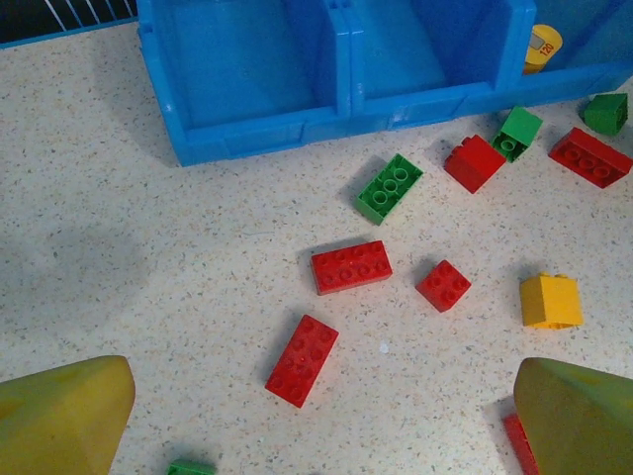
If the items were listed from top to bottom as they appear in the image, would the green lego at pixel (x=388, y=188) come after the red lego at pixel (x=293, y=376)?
no
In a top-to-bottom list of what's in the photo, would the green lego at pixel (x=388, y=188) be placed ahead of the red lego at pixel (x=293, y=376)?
yes
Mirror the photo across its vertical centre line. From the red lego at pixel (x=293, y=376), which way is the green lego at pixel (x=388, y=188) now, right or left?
left
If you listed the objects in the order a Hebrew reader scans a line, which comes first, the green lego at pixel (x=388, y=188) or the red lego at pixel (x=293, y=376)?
the green lego
